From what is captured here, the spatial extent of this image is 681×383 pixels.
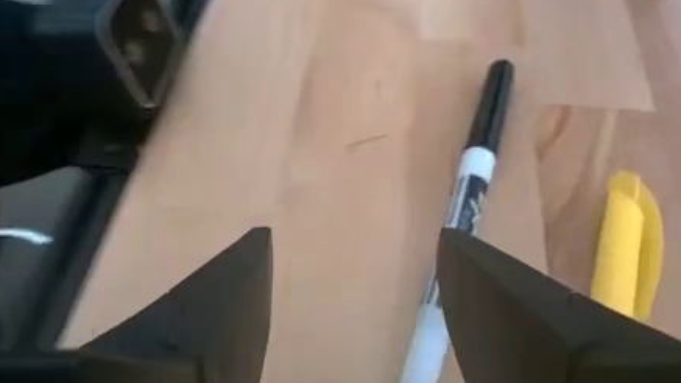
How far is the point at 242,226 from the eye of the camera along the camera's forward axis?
0.175 m

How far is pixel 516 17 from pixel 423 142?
0.275 feet

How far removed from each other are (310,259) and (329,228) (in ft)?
0.042

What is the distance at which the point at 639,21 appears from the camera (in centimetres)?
22.3

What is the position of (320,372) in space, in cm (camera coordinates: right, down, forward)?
(-0.6, 5.3, 15.0)

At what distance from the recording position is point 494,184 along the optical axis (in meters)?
0.181

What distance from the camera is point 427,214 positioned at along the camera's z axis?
17.6cm

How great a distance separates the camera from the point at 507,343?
79 mm

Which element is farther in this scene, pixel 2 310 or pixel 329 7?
pixel 329 7

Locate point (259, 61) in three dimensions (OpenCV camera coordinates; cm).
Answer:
(-3.6, -5.7, 21.7)

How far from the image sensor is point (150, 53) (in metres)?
0.188

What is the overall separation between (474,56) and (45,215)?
0.181 m

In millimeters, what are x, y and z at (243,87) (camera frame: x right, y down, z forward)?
(-41, -44, 209)

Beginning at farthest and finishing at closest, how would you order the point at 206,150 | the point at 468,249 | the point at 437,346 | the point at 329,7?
the point at 329,7 → the point at 206,150 → the point at 437,346 → the point at 468,249

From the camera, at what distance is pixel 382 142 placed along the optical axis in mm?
192

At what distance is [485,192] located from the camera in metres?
0.175

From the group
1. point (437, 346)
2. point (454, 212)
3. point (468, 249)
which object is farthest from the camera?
point (454, 212)

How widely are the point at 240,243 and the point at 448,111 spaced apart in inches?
5.01

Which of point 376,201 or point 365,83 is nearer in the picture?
point 376,201

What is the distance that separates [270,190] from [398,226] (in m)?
0.047

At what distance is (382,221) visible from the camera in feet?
0.574

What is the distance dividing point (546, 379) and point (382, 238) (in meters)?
0.103

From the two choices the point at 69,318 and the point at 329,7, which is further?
the point at 329,7
